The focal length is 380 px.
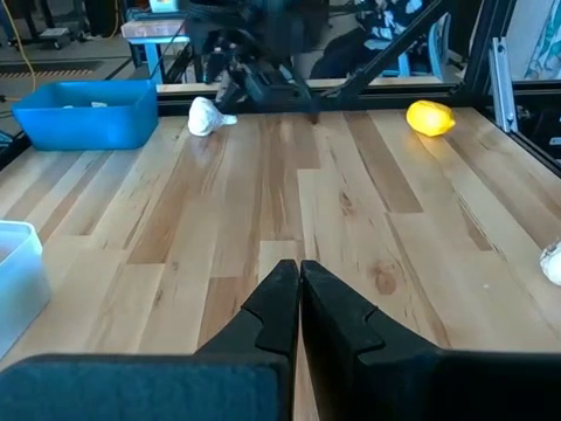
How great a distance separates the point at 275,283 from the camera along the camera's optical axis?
0.283 ft

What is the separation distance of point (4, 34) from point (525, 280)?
5.19 meters

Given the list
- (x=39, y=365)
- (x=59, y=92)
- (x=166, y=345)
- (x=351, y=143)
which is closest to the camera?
(x=39, y=365)

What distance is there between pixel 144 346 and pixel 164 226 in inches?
5.79

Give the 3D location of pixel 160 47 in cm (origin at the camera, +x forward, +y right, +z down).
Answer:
(158.0, -50.7, -68.9)

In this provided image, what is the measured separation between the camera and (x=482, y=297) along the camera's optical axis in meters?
0.30

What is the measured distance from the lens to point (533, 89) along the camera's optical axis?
0.64 m

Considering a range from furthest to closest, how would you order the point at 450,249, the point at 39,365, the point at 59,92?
the point at 59,92 > the point at 450,249 > the point at 39,365

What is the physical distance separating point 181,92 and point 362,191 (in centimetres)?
41.0

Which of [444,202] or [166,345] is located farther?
[444,202]

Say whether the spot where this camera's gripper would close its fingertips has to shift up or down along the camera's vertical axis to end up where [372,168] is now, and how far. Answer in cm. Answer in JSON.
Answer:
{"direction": "up", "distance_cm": 7.2}

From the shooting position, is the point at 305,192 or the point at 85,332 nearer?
the point at 85,332

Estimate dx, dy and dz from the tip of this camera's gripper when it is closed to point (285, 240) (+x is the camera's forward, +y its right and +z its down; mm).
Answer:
(258, -1, 9)

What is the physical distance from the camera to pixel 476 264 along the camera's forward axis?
337 mm

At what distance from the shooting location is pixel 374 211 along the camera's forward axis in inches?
15.91

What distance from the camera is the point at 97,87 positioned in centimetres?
59.5

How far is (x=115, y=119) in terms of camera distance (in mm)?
510

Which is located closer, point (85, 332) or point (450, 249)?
point (85, 332)

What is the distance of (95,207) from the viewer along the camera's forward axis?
1.377 ft

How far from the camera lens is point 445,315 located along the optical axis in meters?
0.29

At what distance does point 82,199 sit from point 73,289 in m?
0.15

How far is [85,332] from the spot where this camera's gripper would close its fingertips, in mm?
240

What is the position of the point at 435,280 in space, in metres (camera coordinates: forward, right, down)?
(0.322, 0.130, 0.058)

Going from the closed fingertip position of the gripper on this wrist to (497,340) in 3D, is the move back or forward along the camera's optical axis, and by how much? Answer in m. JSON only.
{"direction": "forward", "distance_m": 0.163}

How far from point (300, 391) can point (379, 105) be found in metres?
0.52

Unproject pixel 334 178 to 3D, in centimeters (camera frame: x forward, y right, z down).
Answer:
(46.1, 6.5, -3.9)

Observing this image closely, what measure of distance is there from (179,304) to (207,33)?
31.5 centimetres
